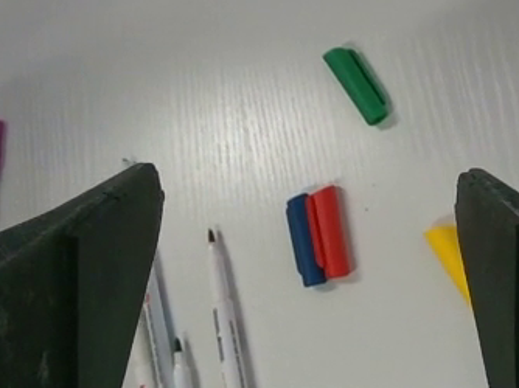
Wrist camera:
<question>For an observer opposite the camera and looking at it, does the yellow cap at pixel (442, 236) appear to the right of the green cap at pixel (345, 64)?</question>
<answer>no</answer>
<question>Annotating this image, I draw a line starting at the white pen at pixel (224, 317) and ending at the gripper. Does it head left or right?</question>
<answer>right</answer>
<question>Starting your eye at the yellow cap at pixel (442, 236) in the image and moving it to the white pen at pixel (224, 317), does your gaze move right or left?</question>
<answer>left</answer>
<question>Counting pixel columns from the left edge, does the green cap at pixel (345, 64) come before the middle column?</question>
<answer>no</answer>
